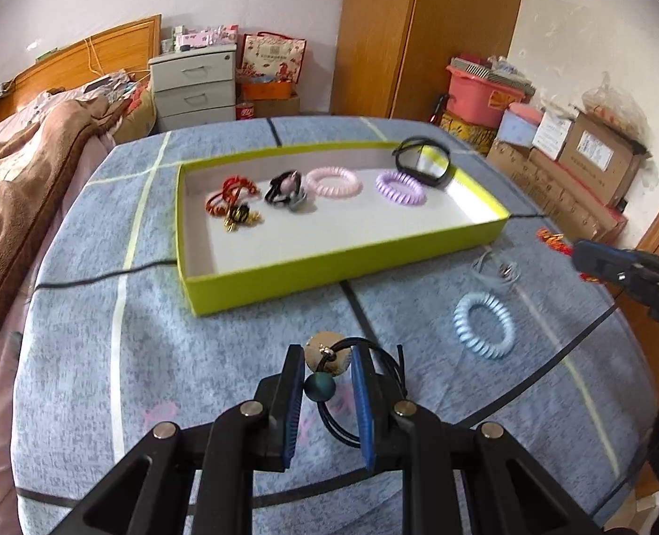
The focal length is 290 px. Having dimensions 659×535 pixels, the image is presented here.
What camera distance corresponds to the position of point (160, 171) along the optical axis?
276 millimetres

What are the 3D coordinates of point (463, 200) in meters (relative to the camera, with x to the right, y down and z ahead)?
(0.147, -0.074, 0.285)

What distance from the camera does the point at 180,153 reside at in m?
0.308

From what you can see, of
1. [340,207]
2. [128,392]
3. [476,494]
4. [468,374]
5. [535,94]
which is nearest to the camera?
[476,494]

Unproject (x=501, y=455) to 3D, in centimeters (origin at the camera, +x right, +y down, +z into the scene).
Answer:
(4.4, 4.7, 5.2)

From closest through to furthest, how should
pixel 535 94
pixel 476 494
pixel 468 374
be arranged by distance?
pixel 476 494 → pixel 468 374 → pixel 535 94

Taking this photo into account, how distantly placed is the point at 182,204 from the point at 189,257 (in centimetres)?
5.5

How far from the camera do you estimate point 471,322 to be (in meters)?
0.186

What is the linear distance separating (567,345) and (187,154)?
0.451 m

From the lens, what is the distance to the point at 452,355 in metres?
0.166

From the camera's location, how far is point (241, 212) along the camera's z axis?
21.7 centimetres

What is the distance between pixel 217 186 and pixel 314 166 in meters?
0.101

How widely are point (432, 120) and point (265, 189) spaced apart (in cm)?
109.4

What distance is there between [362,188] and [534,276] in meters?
0.195

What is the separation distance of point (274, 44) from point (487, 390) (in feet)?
5.605

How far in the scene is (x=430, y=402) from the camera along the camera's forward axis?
5.61 inches

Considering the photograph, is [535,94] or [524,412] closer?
[524,412]

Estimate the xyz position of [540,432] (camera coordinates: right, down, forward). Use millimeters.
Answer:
(140, 106, 128)

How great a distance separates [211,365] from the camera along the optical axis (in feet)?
0.476

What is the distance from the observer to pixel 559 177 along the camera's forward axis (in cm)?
67.5

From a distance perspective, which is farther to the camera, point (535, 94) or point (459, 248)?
point (535, 94)

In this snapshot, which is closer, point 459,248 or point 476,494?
point 476,494

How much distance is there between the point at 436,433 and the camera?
0.209ft
